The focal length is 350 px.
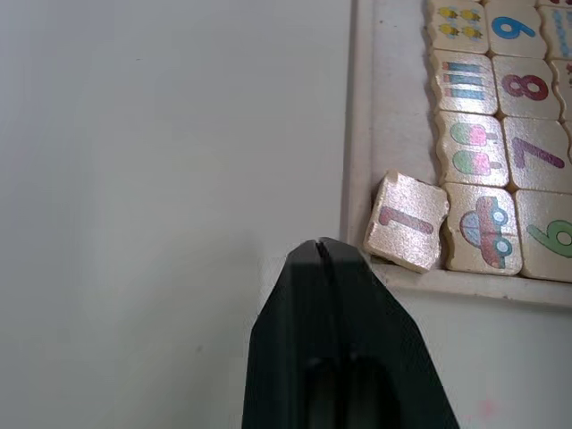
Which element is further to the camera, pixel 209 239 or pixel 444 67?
pixel 444 67

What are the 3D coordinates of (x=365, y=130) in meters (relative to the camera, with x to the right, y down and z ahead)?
(0.036, -0.039, 0.160)

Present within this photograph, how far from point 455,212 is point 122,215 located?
137 millimetres

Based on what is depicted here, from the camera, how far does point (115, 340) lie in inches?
4.98

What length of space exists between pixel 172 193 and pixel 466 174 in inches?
4.95

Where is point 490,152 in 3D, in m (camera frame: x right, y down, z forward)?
(0.091, -0.028, 0.155)

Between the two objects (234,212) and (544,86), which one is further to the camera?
(544,86)

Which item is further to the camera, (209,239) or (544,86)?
(544,86)

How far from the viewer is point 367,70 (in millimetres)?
172

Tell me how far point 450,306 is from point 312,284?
8.7 cm

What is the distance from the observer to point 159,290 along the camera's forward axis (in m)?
0.133

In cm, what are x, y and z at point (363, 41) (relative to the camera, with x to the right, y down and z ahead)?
(3.9, -8.9, 17.9)

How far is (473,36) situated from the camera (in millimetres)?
178

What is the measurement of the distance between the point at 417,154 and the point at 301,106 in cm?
5.7

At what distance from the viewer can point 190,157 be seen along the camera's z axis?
154 mm

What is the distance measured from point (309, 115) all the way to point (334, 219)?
0.171 ft

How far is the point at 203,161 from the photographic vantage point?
0.154 m

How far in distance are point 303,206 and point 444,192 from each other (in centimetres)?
6.0

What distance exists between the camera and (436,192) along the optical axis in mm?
147

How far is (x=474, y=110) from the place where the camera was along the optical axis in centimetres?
16.3

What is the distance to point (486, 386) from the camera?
0.413 ft
